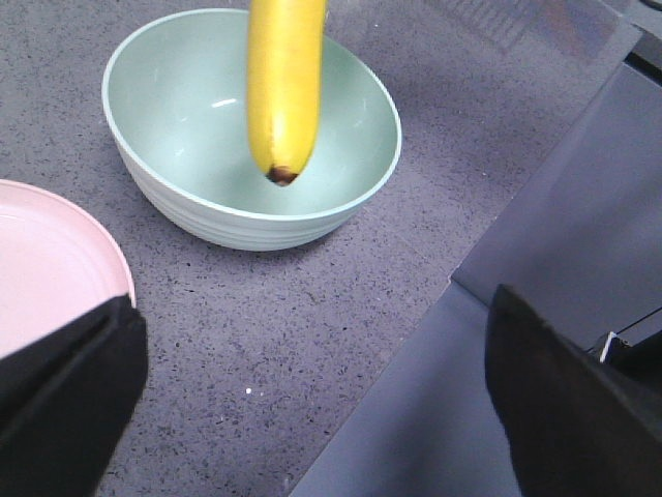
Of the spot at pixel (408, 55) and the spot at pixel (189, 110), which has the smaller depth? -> spot at pixel (189, 110)
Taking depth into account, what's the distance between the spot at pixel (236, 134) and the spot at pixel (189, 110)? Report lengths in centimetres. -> 4.2
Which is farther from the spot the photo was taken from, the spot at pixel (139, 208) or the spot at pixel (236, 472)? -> spot at pixel (139, 208)
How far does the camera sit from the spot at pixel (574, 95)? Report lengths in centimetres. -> 63.0
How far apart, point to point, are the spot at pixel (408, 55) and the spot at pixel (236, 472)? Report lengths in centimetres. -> 47.2
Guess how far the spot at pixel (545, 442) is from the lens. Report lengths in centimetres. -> 8.4
